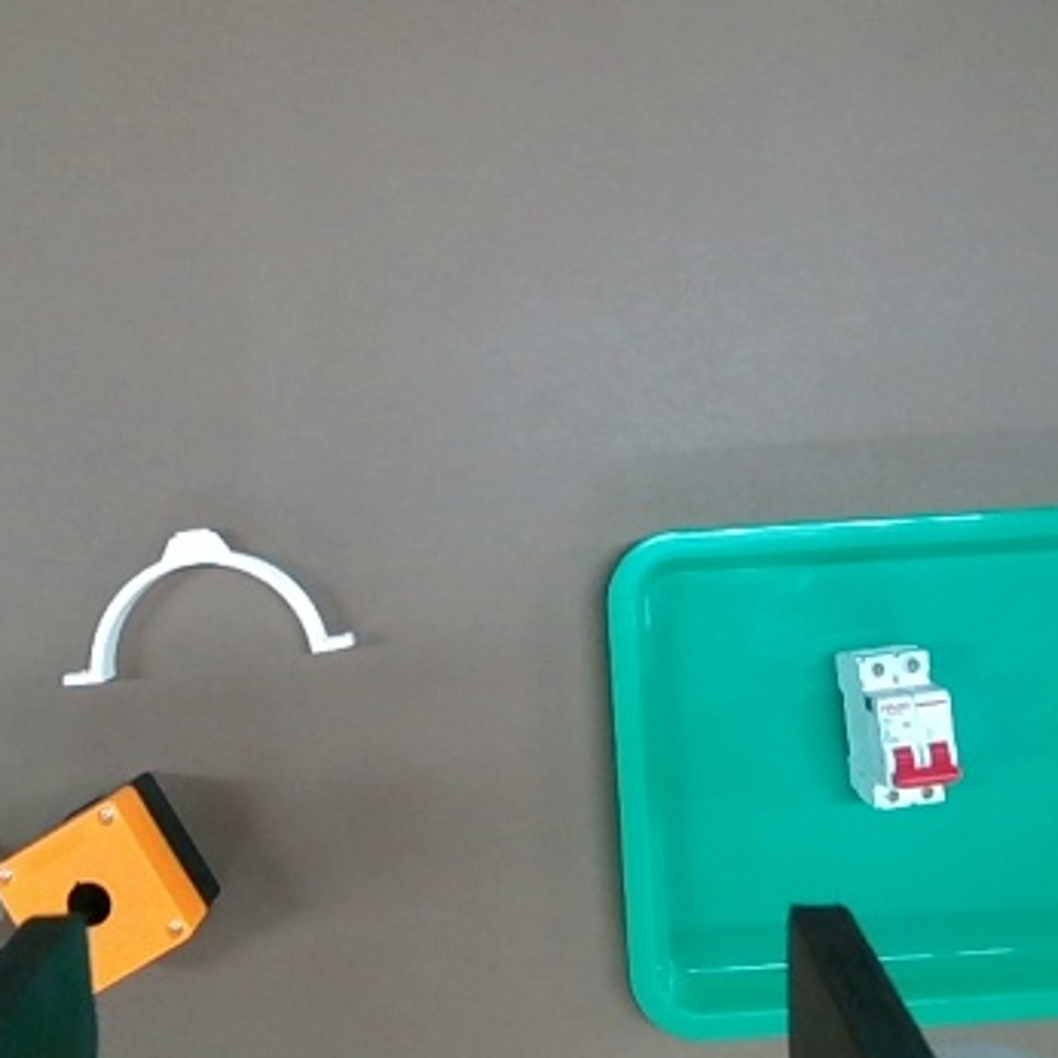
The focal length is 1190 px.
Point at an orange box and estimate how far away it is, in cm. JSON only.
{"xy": [120, 863], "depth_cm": 56.6}
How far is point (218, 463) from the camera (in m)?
0.63
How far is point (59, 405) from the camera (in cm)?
62.9
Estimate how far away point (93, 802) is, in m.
0.63
